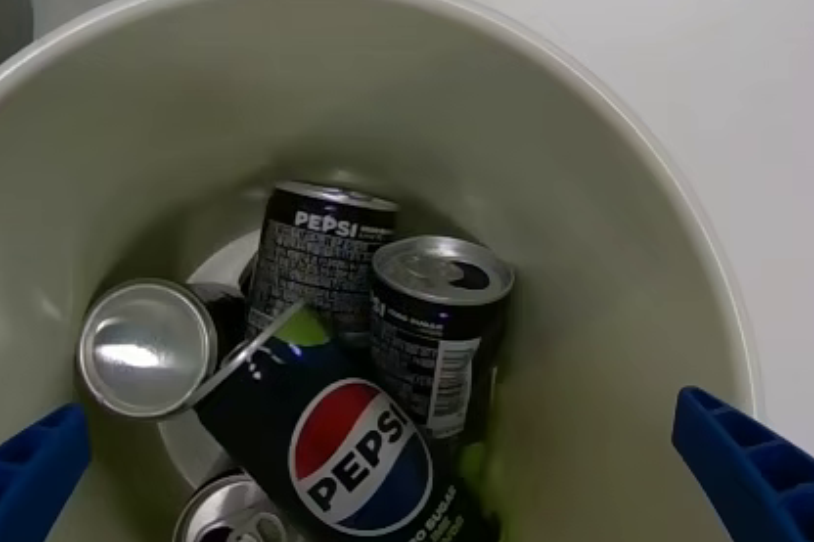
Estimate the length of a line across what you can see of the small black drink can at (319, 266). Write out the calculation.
Physical size ≈ 4.4 cm
Endpoints: (259, 254), (370, 276)
Apparent size = √((370 - 259)² + (276 - 254)²) = 113 px
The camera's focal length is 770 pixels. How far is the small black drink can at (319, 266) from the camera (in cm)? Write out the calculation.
Depth = focal length · physical size / apparent size = 770 · 4.4 / 113 = 30.0 cm
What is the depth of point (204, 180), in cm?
29.4
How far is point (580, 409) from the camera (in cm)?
25.6
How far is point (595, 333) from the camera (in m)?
0.245
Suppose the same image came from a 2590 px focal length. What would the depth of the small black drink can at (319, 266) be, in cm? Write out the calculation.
Depth = focal length · physical size / apparent size = 2590 · 4.4 / 113 = 100.8 cm
